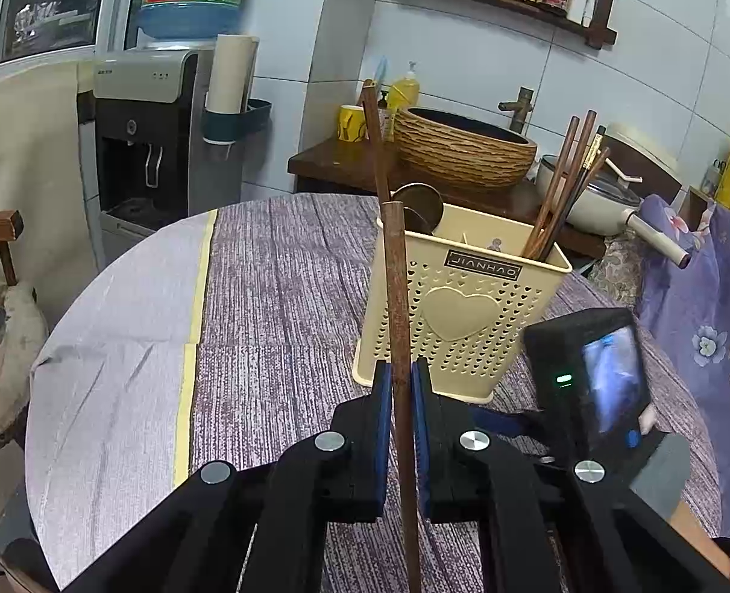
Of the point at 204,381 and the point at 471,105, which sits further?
the point at 471,105

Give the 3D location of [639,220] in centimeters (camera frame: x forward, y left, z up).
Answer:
(64.5, -60.9, 16.3)

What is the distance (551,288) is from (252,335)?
268 mm

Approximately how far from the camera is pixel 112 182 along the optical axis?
0.758 meters

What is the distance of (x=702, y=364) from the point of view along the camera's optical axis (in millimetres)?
680

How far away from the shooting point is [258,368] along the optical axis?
31.5 cm

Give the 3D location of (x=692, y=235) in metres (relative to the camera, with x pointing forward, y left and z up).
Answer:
(0.660, -0.832, 0.146)

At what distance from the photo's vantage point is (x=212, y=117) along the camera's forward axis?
2.157 feet

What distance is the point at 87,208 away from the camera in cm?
76.8

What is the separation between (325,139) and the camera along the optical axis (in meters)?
1.010

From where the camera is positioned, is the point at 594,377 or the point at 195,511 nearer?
the point at 195,511

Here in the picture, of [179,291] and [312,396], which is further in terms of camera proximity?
[179,291]

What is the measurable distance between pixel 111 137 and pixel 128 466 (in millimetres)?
806

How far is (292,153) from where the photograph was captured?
0.893 meters

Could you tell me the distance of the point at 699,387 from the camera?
0.653 meters

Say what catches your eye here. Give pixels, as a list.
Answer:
- dark wooden chopstick (398,306)

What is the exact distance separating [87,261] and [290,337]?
2.848 feet

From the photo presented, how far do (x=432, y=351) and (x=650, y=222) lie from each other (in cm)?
75.3
